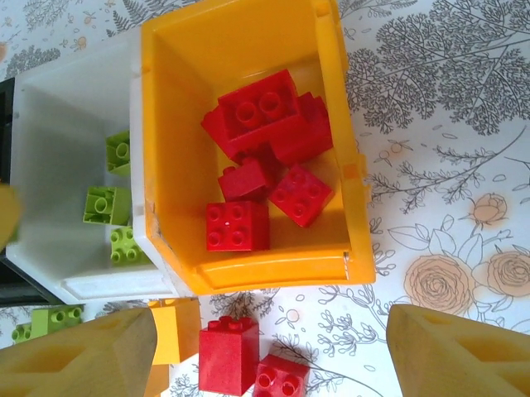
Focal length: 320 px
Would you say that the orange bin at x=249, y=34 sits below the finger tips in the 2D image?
Nope

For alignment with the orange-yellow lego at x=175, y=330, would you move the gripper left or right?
Left

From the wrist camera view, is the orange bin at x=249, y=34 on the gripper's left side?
Yep

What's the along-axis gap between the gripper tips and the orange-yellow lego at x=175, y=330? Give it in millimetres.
95 mm

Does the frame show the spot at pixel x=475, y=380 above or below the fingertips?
Below

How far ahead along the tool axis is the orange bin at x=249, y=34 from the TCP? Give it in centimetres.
17.1 cm

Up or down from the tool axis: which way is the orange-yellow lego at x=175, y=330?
Down

